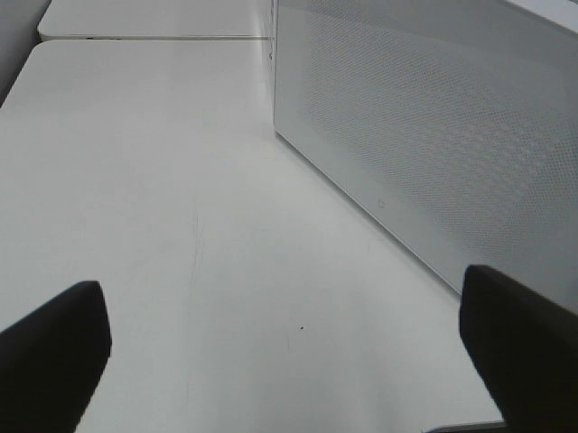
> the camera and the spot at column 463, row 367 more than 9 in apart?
Yes.
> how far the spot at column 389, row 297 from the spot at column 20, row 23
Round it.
25 in.
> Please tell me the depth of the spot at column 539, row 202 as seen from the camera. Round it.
11 in.
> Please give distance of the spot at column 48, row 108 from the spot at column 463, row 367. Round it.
21 in.
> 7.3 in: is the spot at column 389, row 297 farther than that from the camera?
Yes.
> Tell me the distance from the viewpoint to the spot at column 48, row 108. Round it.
22 in.
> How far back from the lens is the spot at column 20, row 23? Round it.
25 in.
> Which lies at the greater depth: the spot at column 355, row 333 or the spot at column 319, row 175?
The spot at column 319, row 175.
